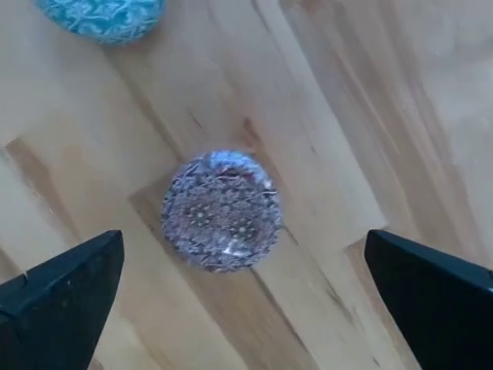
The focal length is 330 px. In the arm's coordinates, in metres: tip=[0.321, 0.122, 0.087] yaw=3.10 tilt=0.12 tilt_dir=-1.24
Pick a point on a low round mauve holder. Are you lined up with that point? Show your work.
Low round mauve holder: pixel (222, 210)
Going straight down, the gripper lands at: (246, 196)
Error right in the image ≈ -0.012 m
Error up in the image ≈ -0.006 m
Image right, in the arm's axes = (cos(yaw), sin(yaw)) = (cos(3.10), sin(3.10)) = (-0.999, 0.042)
Image up, in the arm's axes = (-sin(yaw), cos(yaw)) = (-0.042, -0.999)
Move = error right * image right + error up * image up = -0.012 * (-0.999, 0.042) + (-0.006) * (-0.042, -0.999) = (0.012, 0.005) m
Goal = tip + move = (0.321, 0.122) + (0.012, 0.005) = (0.333, 0.127) m
Distance to move = sqrt(0.012^2 + 0.005^2) = 0.013 m
Lined up (within 0.02 m)? 0.013 < 0.02, so yes
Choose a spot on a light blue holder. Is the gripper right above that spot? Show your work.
Light blue holder: pixel (104, 19)
Going straight down, the gripper lands at: (246, 196)
Error right in the image ≈ -0.062 m
Error up in the image ≈ 0.080 m
Image right, in the arm's axes = (cos(yaw), sin(yaw)) = (cos(3.10), sin(3.10)) = (-0.999, 0.042)
Image up, in the arm's axes = (-sin(yaw), cos(yaw)) = (-0.042, -0.999)
Move = error right * image right + error up * image up = -0.062 * (-0.999, 0.042) + 0.080 * (-0.042, -0.999) = (0.059, -0.083) m
Goal = tip + move = (0.321, 0.122) + (0.059, -0.083) = (0.380, 0.039) m
Distance to move = sqrt(0.059^2 + (-0.083)^2) = 0.102 m
Lined up (within 0.02 m)? 0.102 >= 0.02, so no
